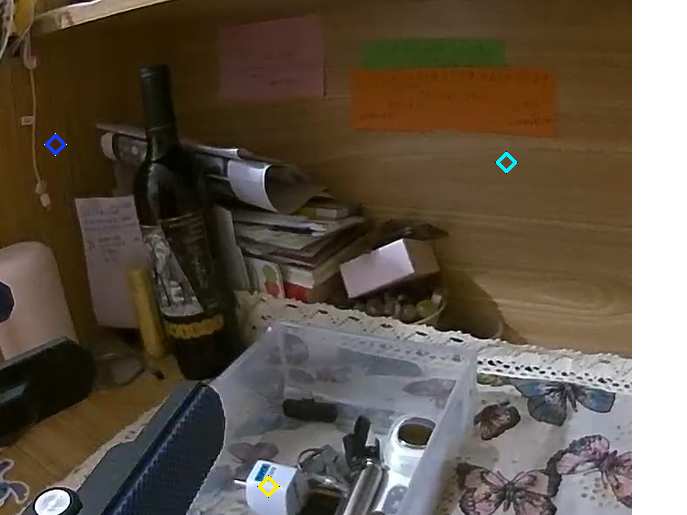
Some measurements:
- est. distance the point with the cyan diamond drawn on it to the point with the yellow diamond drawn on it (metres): 0.351
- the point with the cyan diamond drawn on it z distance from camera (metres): 0.474
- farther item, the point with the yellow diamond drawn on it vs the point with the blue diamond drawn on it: point with the blue diamond drawn on it
